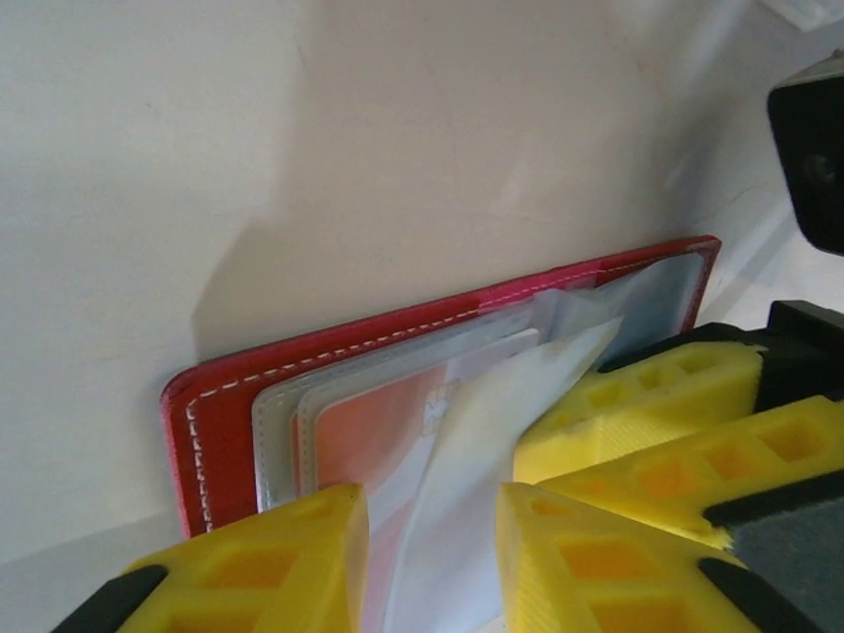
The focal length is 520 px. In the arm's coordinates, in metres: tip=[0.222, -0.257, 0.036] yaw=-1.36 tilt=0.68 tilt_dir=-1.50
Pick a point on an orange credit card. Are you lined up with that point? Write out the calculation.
Orange credit card: pixel (376, 442)
Where the gripper would land if lowered vertically: (390, 467)
Gap right in the image ≈ -0.002 m
Gap up in the image ≈ 0.008 m
Image right, in the arm's axes = (cos(yaw), sin(yaw)) = (cos(-1.36), sin(-1.36)) = (0.209, -0.978)
Image up, in the arm's axes = (-sin(yaw), cos(yaw)) = (0.978, 0.209)
Move = gap right * image right + gap up * image up = -0.002 * (0.209, -0.978) + 0.008 * (0.978, 0.209) = (0.007, 0.004) m
Goal = tip + move = (0.222, -0.257) + (0.007, 0.004) = (0.229, -0.253) m
Length of the move = sqrt(0.007^2 + 0.004^2) = 0.008 m
Lined up (within 0.02 m)? 0.008 < 0.02, so yes
